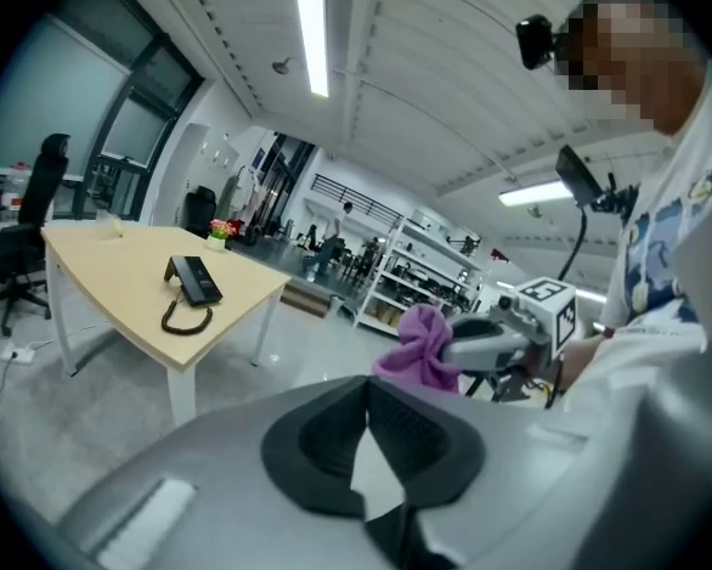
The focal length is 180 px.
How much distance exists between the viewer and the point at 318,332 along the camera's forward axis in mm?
2153

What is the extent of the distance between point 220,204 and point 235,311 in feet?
10.458

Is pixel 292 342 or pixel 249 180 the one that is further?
pixel 249 180

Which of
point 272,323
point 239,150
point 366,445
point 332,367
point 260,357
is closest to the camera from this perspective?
point 366,445

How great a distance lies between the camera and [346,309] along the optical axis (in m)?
3.131

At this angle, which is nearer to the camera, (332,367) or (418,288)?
(332,367)

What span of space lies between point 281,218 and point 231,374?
15.943 ft

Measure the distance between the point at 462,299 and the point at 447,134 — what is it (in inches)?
96.18

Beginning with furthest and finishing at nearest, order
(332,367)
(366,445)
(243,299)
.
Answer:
(332,367) → (366,445) → (243,299)

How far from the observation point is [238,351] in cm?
127.1

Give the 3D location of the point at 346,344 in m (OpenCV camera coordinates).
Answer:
(-0.112, 0.713, 2.128)

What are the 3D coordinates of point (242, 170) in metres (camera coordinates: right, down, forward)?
(-2.035, -2.047, 2.708)

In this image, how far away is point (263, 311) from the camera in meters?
2.020

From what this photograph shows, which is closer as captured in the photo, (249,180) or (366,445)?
(366,445)

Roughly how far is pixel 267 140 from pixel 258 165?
1.979 ft

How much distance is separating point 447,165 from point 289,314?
295.3 cm

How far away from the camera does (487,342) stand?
15.3 cm

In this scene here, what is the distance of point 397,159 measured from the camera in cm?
258.0

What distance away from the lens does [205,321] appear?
39.2 centimetres

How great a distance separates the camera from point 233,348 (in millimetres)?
1283

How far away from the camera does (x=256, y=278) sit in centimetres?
88.0

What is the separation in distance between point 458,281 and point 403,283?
37.05 inches

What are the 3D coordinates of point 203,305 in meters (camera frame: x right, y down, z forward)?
(-0.444, 0.057, 0.448)
